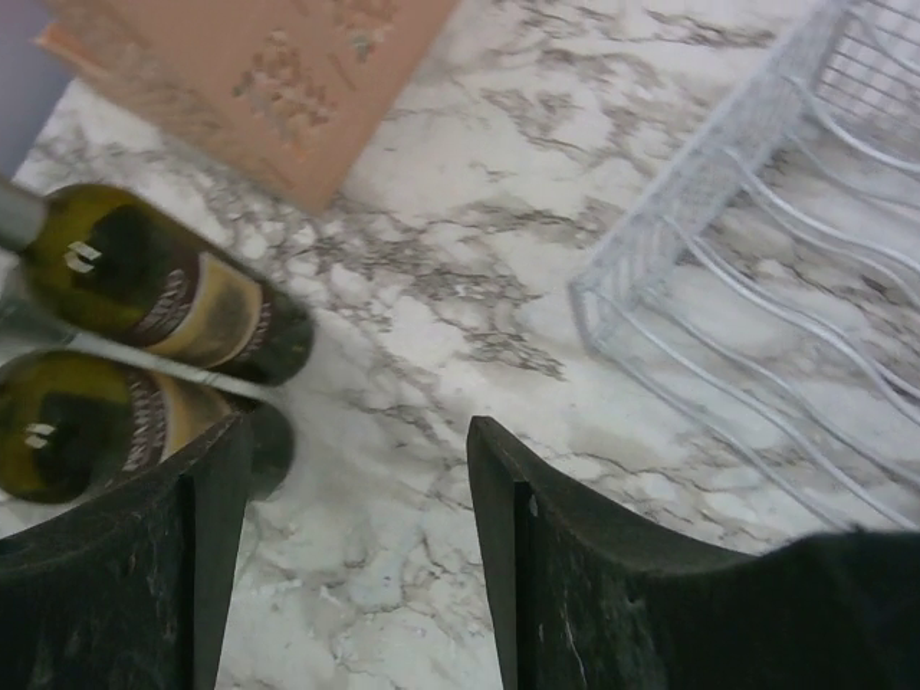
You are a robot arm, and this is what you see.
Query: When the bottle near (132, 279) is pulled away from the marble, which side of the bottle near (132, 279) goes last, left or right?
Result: right
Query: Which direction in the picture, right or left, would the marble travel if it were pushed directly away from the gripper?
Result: right
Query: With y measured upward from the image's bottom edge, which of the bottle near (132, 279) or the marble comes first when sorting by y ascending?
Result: the bottle
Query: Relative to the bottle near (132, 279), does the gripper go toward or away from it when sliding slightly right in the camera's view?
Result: away from
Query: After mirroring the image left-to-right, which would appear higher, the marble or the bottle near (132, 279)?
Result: the marble
